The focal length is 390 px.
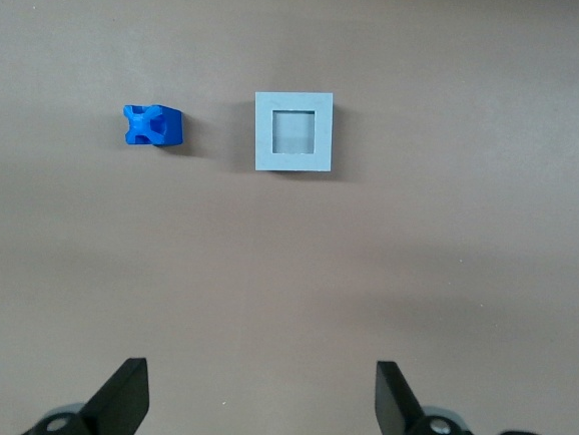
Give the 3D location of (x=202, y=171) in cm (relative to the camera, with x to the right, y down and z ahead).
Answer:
(-12.1, -6.4, 54.3)

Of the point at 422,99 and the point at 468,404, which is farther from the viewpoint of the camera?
the point at 468,404

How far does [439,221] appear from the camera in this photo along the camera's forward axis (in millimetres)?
546

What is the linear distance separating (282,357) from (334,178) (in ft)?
0.913

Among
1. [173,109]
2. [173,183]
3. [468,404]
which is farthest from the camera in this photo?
[468,404]

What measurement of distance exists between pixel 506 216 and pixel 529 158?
0.085 metres

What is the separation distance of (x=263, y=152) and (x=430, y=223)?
26.0cm

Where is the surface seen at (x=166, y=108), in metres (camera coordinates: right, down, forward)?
(-0.151, -0.134, 0.478)

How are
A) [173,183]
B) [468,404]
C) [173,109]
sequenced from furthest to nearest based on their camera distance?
[468,404] → [173,183] → [173,109]

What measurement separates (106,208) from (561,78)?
2.129ft

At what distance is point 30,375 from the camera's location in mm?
597

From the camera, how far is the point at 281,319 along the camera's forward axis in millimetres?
571

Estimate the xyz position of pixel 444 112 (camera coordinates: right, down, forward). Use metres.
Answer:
(0.210, -0.142, 0.523)

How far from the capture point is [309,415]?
0.596m

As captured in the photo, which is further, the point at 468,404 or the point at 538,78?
the point at 468,404

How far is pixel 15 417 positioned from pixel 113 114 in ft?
1.671

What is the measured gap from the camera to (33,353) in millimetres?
590

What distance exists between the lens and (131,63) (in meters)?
0.521

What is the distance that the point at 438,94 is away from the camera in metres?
0.519

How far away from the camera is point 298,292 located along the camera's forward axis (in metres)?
0.564

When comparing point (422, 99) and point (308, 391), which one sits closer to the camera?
point (422, 99)

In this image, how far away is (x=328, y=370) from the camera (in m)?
0.582

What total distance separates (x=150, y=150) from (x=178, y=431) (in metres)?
0.440
